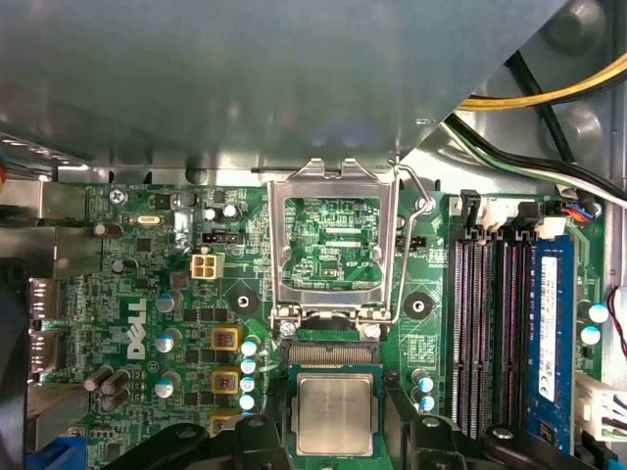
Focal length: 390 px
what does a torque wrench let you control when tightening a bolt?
how much turning force you apply
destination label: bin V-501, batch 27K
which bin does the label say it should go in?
bin V-501
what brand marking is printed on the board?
it says dell in white letters.
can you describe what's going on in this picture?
a green circuit board sits inside a metal case, with an open metal socket frame in the middle and a square silver-topped chip near the bottom. there are memory slots on the right with a blue stick in one of them, and some coloured wires run across the upper right. black gripper parts show along the bottom edge.
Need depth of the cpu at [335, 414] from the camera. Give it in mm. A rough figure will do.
150
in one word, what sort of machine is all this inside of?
computer
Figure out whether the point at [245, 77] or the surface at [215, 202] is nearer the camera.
point at [245, 77]
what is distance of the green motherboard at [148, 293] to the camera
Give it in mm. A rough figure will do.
168
